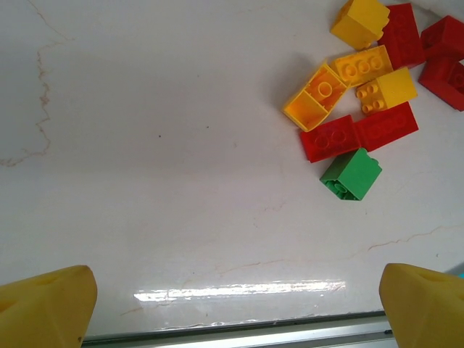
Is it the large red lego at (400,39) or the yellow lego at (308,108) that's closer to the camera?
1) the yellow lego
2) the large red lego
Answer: 1
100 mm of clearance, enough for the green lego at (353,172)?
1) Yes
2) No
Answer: 1
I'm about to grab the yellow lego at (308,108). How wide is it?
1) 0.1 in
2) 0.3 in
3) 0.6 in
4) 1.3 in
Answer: 4
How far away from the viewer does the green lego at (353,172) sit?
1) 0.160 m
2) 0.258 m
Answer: 2
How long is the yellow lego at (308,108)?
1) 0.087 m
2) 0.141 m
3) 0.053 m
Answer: 3
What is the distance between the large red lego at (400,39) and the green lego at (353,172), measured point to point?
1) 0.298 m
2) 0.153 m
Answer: 2
